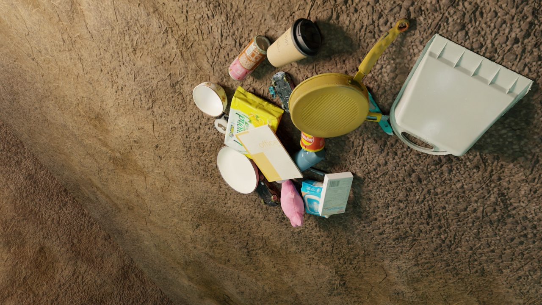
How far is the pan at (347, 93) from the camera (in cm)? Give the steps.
Edges: (288, 100), (410, 23)
True size across the line of sight ≈ 33.7 cm
Size in pixels = √((410 - 288)² + (100 - 23)²) = 144 px
Focal length ≈ 390 px
Depth = focal length · true size / size in pixels = 390 · 33.7 / 144 = 91.3 cm
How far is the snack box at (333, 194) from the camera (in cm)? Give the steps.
Edges: (338, 172), (329, 215)
True size across the line of sight ≈ 13.7 cm
Size in pixels = √((338 - 329)² + (215 - 172)²) = 44 px
Depth = focal length · true size / size in pixels = 390 · 13.7 / 44 = 121.4 cm
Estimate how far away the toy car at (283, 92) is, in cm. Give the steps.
Edges: (289, 75), (282, 107)
True size across the line of sight ≈ 9.4 cm
Size in pixels = √((289 - 282)² + (107 - 75)²) = 33 px
Depth = focal length · true size / size in pixels = 390 · 9.4 / 33 = 111.1 cm
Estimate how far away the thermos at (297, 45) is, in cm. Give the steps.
Edges: (273, 66), (316, 25)
True size across the line of sight ≈ 14.3 cm
Size in pixels = √((316 - 273)² + (66 - 25)²) = 59 px
Depth = focal length · true size / size in pixels = 390 · 14.3 / 59 = 94.5 cm
